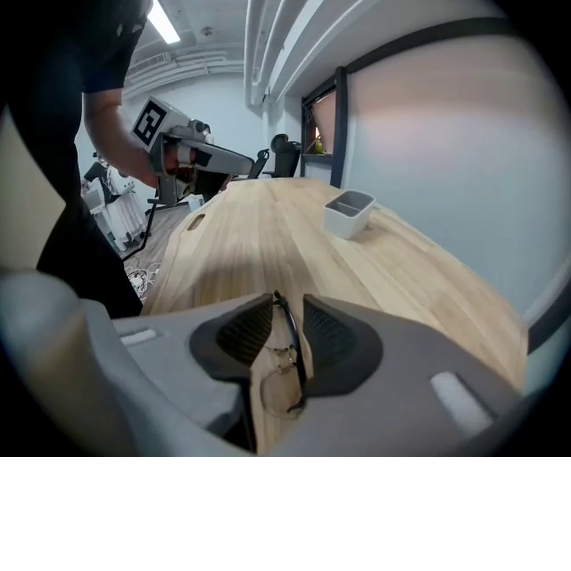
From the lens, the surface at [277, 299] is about 7 inches away.
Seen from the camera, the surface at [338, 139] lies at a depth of 41 inches.
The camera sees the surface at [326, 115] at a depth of 51 inches.
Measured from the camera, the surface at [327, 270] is 9 inches away.
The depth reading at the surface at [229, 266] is 9 inches.
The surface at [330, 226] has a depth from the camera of 13 inches.
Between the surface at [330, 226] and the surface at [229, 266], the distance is 10 inches.
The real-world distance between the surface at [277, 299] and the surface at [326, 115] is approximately 74 inches.
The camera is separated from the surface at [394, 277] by 8 inches.
